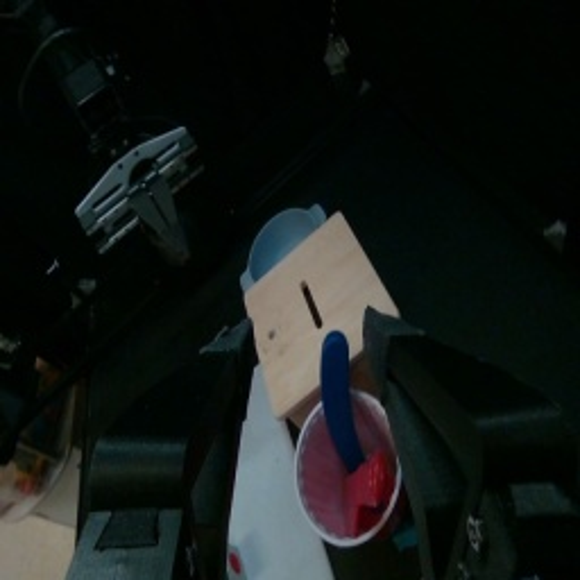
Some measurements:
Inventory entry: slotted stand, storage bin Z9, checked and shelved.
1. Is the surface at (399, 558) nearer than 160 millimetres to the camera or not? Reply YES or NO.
NO
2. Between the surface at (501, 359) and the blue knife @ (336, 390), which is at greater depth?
the surface at (501, 359)
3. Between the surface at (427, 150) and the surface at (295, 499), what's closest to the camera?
the surface at (295, 499)
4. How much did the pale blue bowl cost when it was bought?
Can't tell from the photo
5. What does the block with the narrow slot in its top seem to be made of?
Light-coloured wood
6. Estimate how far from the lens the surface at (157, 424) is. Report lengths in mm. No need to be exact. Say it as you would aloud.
eighty millimetres
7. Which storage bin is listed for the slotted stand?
Z9
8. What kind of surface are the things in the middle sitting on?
A dark, black surface
